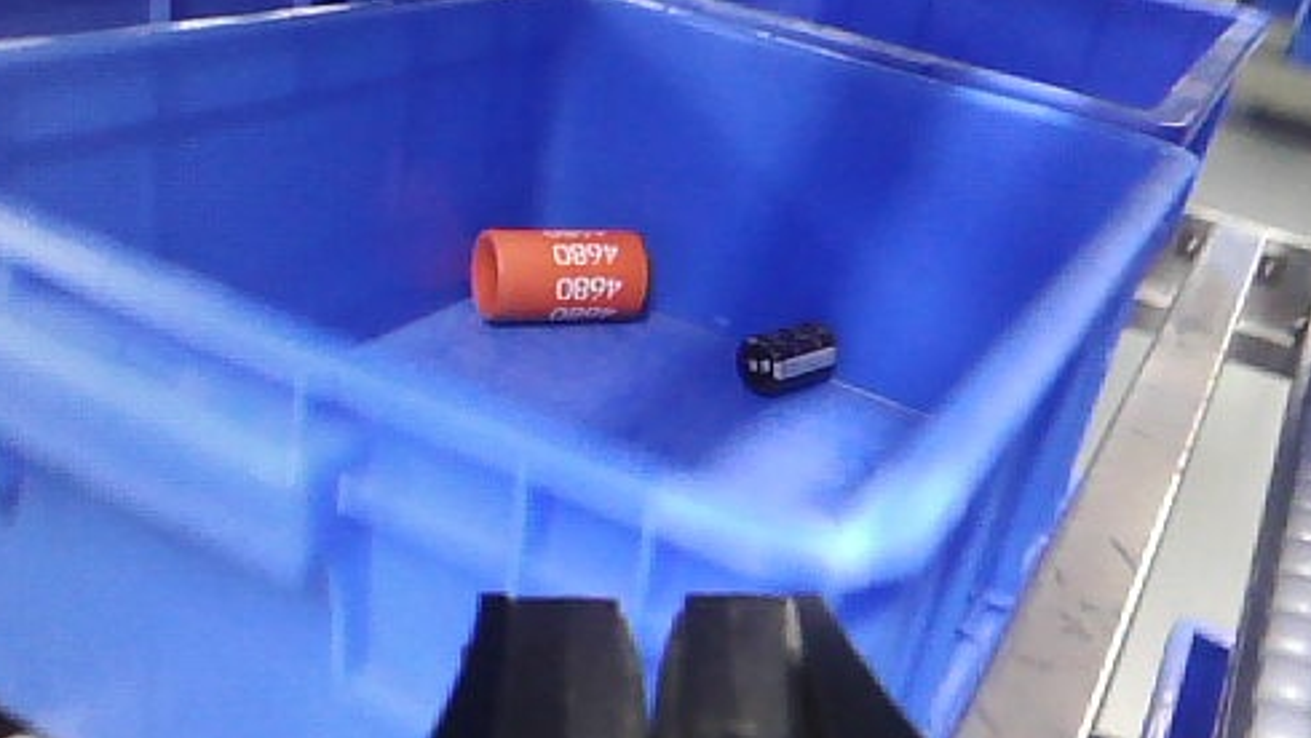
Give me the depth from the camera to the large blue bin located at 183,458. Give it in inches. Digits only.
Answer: 10.6
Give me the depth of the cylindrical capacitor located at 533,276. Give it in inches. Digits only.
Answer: 24.4
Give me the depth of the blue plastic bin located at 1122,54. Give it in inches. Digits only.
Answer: 36.6
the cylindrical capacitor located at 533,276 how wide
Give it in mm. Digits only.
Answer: 42
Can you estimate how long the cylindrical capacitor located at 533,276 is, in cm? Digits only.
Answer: 8.7
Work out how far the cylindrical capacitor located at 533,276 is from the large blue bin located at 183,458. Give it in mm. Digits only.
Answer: 357
